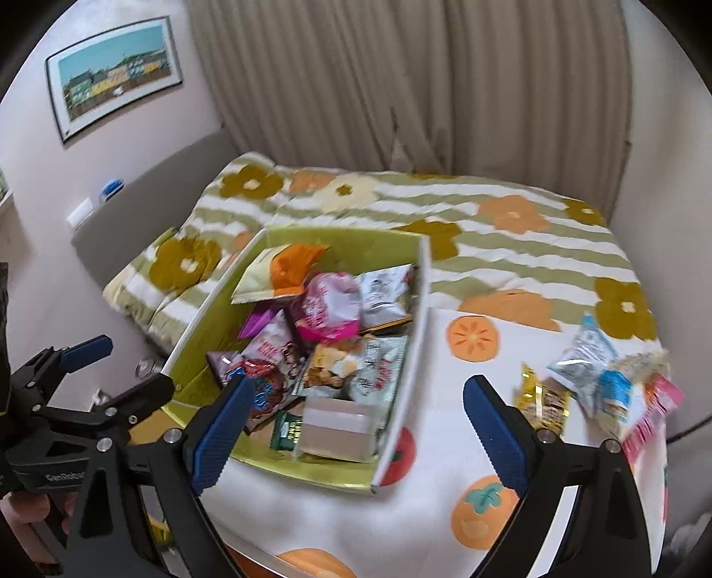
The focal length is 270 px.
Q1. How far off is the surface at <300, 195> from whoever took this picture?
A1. approximately 1.071m

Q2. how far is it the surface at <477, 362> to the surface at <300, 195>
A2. approximately 0.997m

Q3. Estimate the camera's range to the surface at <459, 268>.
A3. approximately 0.671m

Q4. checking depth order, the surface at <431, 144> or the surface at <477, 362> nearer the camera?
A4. the surface at <477, 362>

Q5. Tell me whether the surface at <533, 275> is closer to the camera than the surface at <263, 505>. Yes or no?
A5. no

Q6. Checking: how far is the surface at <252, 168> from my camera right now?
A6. approximately 1.107m

